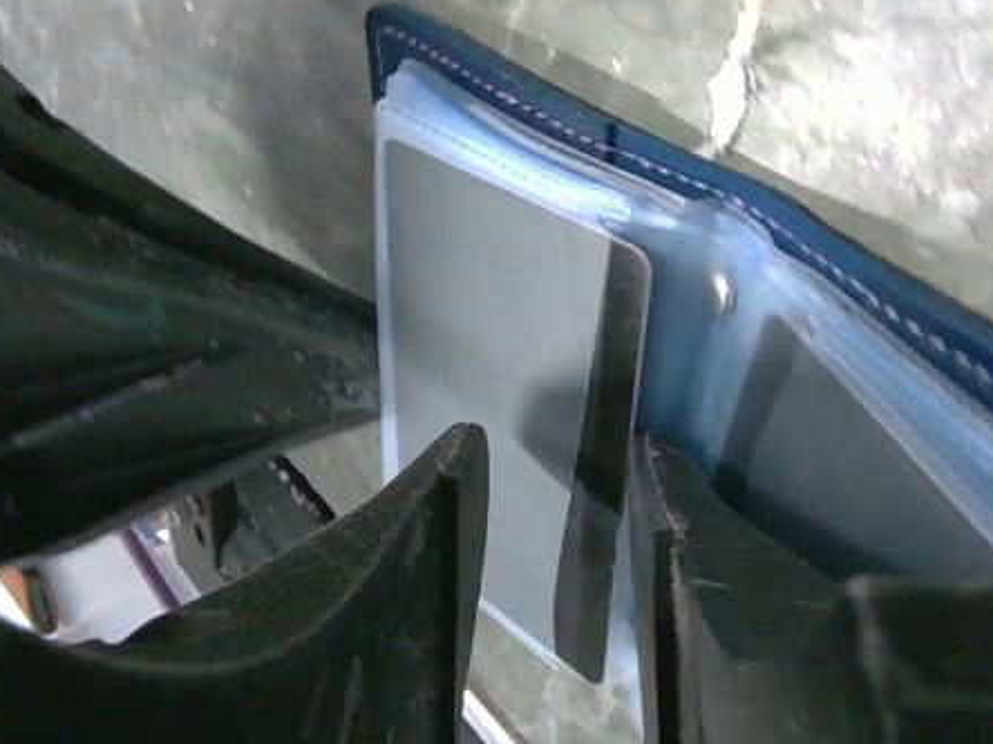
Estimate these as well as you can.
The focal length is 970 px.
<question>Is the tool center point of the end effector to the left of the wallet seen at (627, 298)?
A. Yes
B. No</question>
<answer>A. Yes</answer>
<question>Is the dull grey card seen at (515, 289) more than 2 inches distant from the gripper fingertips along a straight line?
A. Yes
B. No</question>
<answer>B. No</answer>
